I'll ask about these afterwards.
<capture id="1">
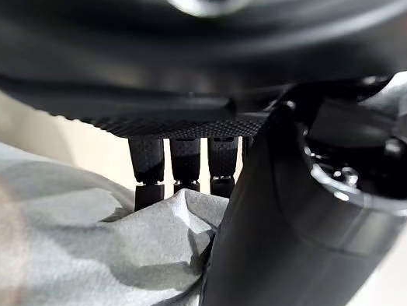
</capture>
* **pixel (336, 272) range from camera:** 72 millimeters.
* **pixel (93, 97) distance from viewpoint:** 66 millimeters.
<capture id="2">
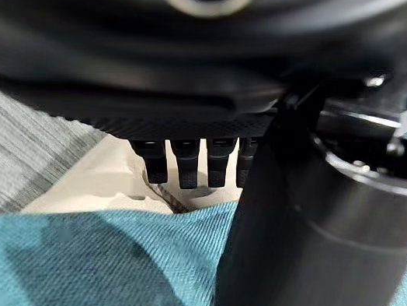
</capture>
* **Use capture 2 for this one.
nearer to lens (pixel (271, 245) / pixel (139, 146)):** Pixel (271, 245).
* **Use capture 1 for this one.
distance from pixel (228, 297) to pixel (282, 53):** 94 millimeters.
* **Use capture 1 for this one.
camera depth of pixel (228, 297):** 97 millimeters.
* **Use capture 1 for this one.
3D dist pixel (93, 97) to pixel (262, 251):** 73 millimeters.
